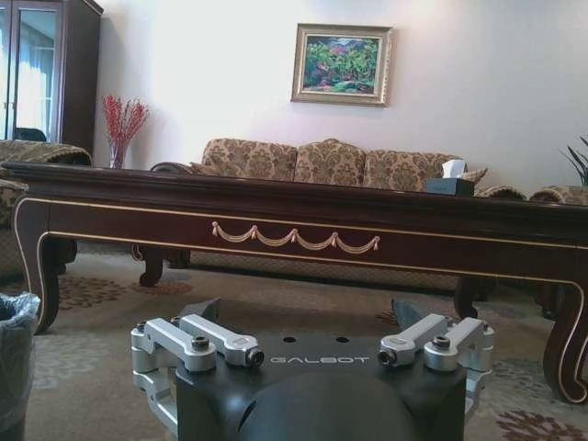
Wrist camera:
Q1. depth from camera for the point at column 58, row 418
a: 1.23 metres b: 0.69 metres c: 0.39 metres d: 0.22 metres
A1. b

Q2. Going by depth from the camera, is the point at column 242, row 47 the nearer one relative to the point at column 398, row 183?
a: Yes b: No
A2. b

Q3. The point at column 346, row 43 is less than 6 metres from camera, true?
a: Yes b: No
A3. a

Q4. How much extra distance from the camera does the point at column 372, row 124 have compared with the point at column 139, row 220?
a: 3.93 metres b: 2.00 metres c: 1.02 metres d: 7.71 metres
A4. b

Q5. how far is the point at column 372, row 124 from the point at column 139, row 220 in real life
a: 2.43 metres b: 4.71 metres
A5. a

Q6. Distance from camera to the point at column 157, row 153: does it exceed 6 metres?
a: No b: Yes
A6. a

